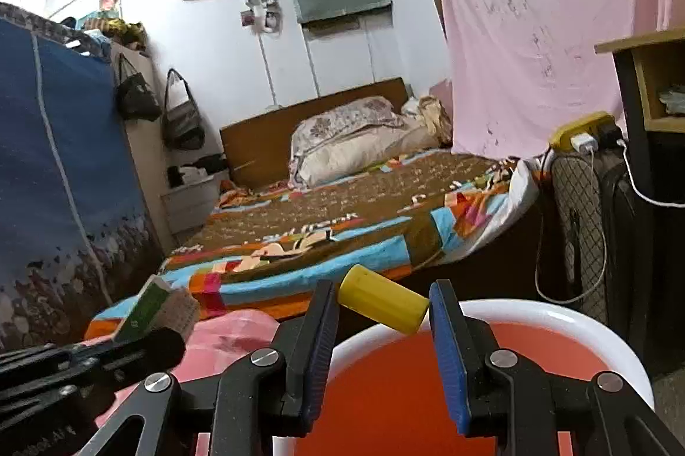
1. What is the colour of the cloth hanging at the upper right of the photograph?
The hanging cloth is pink.
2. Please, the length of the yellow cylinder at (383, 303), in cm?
2.8 centimetres
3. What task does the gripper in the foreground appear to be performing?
The gripper appears to be holding a small cylindrical object above or near a round tub.
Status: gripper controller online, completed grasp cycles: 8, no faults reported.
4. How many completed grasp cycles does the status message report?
8 grasp cycles
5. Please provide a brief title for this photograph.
Robotic Gripper at Work in a Bedroom
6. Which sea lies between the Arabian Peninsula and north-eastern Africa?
The Red Sea
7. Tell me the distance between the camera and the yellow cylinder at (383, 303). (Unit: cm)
10.6 centimetres
